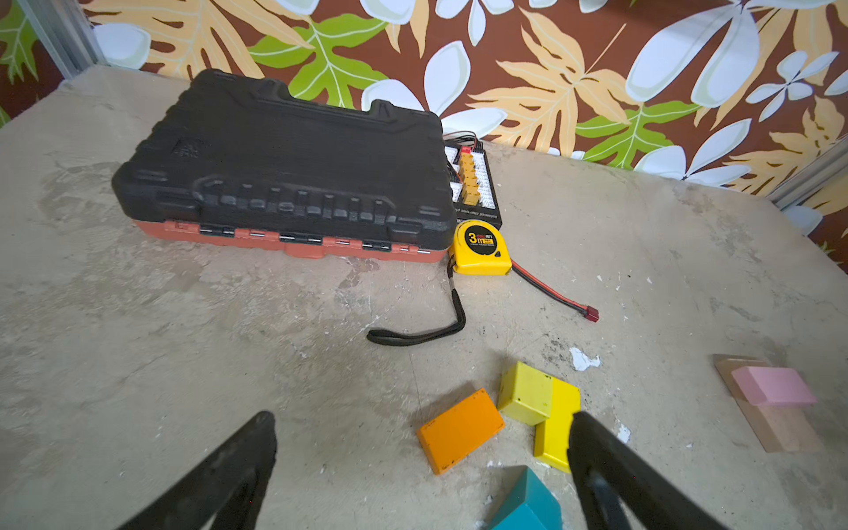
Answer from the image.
Assuming the camera doesn't move, which way should the yellow brick at 555,431 be pushed sideways so it sits in the horizontal centre of the image? Left
Would moving right or moving left take the gripper toward the orange brick at 460,431? Right
Can you tell if the yellow cube at 526,392 is to the left of your hand? No
